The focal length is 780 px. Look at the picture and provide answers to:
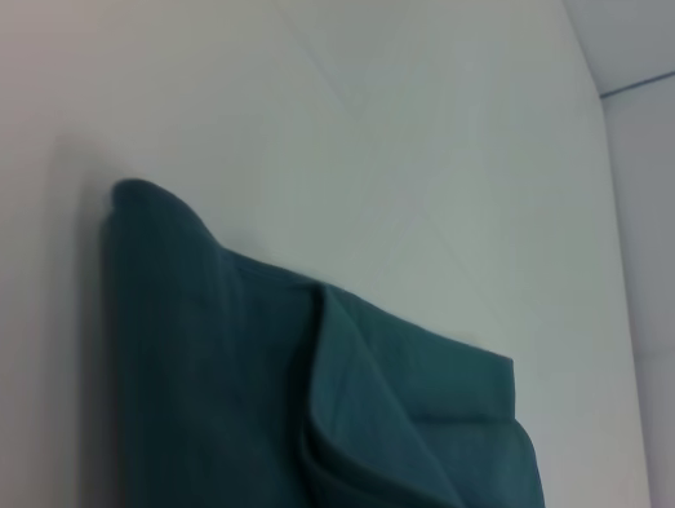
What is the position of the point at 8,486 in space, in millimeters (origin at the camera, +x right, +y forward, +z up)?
(-64, 153, -45)

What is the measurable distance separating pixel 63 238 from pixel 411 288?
200mm

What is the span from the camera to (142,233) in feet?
0.61

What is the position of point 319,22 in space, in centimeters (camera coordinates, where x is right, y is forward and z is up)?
(-0.8, 33.5, 9.7)

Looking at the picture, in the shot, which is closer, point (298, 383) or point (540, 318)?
point (298, 383)

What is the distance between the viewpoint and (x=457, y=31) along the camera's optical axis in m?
0.52

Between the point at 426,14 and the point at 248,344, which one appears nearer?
the point at 248,344

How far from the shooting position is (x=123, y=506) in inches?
6.91

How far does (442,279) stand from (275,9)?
15.9 cm

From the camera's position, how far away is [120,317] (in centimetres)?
18.3

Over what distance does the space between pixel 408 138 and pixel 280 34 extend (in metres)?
0.11

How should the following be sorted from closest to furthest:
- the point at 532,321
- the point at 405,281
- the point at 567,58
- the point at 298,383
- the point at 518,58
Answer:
the point at 298,383 → the point at 405,281 → the point at 532,321 → the point at 518,58 → the point at 567,58

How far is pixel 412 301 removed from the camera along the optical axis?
1.158 ft

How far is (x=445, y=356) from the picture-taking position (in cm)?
35.5

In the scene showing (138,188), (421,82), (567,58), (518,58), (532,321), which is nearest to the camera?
(138,188)

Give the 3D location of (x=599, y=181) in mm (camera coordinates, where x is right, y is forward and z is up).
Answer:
(299, 906, 82)

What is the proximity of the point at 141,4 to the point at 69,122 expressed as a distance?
2.14 inches

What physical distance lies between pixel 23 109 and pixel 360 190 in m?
0.17

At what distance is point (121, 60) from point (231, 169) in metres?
0.05

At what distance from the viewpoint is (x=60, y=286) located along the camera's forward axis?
17.6 centimetres

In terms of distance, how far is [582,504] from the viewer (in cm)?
52.9

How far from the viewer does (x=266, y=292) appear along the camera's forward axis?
0.24m

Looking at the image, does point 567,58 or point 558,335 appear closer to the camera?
point 558,335
